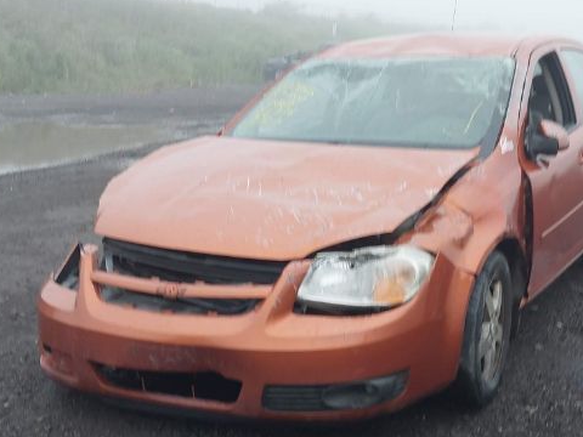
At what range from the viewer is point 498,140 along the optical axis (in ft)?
13.7

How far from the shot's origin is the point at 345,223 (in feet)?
11.3

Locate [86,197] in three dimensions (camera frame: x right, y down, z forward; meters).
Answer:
(-2.05, -0.21, 8.92)

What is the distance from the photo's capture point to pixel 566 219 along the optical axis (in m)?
4.85

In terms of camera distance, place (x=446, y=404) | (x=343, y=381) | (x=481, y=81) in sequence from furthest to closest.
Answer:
1. (x=481, y=81)
2. (x=446, y=404)
3. (x=343, y=381)

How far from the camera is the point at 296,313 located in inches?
129

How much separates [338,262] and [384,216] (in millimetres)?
307

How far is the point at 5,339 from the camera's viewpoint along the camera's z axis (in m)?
4.77

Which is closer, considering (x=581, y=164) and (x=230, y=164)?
(x=230, y=164)

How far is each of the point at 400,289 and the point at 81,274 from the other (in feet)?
4.31

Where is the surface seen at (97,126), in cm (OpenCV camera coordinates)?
(-357, -168, 1650)

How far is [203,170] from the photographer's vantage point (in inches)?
161

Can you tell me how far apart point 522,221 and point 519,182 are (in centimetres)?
19

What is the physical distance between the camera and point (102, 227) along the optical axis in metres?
3.79

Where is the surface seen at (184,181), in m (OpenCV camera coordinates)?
(-0.48, -0.16, 3.96)

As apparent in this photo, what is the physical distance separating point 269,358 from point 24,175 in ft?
25.9

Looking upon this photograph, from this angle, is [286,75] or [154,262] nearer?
[154,262]

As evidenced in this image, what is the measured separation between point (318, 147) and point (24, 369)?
1.82m

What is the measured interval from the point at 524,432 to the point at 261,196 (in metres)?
1.49

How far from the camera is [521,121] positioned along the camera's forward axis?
4347 millimetres

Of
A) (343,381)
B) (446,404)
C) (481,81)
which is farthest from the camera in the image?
(481,81)

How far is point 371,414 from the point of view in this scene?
3.32 meters
